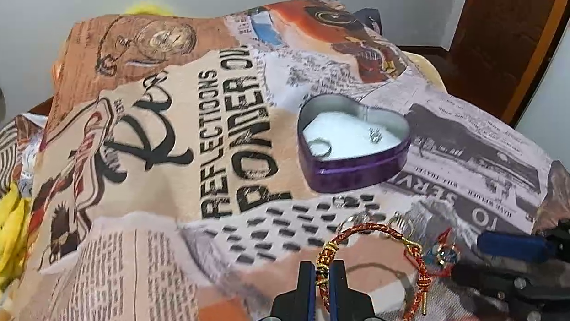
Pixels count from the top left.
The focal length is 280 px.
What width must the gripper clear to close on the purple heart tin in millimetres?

91

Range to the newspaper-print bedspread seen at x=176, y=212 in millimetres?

185

